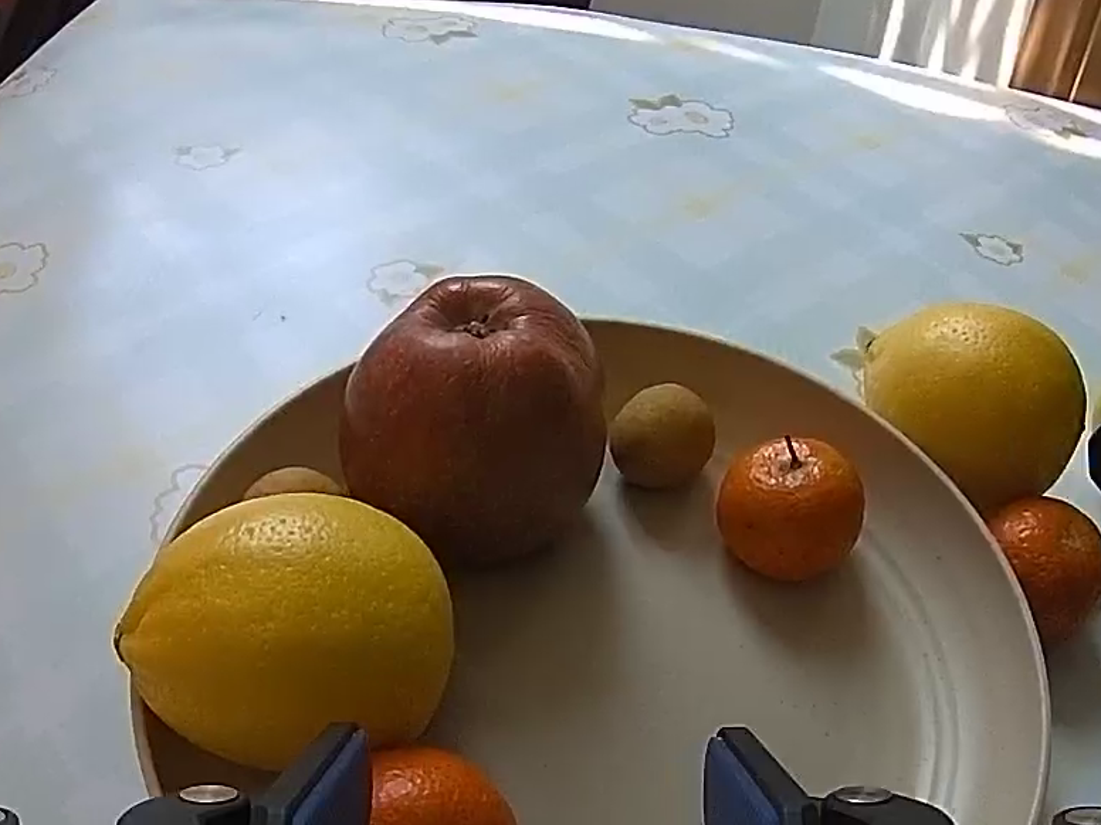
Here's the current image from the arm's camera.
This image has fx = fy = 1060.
Input: A pointer held at the yellow citrus should indicate the dark red apple. Which way in the image does it aim horizontally, left or right?
1) right
2) left
Output: 2
Input: If paper is unrolled rightward across the image from beyond both, which of the lemon or the yellow citrus vanishes under it first?
1) the lemon
2) the yellow citrus
Output: 1
Input: If this photo were mirrored side-to-side, on which side of centre would the stemmed tangerine seen at x=789, y=511 be: left or right?
1) left
2) right
Output: 1
Input: Which image direction, left or right, takes a centred tool away from the lemon?
1) right
2) left
Output: 1
